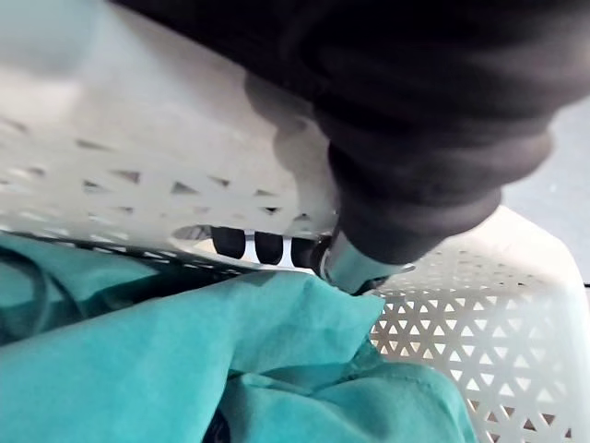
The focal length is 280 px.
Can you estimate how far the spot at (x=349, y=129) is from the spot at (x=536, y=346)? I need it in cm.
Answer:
21.8 centimeters
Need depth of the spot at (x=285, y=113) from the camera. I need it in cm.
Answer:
6.0 centimeters
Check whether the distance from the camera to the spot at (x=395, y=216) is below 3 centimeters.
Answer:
nope
